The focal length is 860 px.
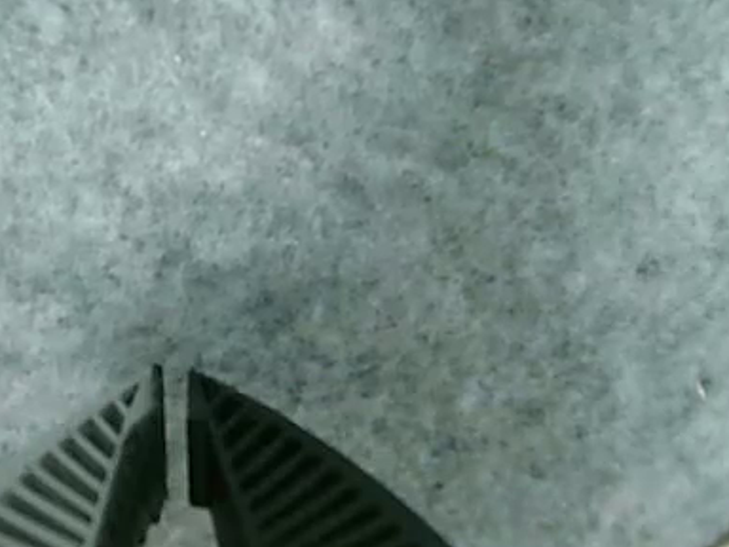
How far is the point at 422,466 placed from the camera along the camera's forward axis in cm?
15.6

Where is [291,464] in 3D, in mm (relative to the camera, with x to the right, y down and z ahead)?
(-9, 22, 101)

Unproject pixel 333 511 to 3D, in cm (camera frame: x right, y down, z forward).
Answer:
(-0.3, 2.5, 9.3)

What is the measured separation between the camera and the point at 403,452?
0.506ft

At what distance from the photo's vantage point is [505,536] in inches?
6.51

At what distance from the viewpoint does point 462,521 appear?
0.162m

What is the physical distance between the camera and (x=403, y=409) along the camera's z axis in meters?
0.152

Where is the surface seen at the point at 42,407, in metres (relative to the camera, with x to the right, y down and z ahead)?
(-0.051, 0.022, 0.134)

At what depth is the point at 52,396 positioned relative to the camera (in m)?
0.134

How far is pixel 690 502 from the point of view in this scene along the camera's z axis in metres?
0.177

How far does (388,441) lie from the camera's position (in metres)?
0.153

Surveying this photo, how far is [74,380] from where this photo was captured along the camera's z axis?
134mm
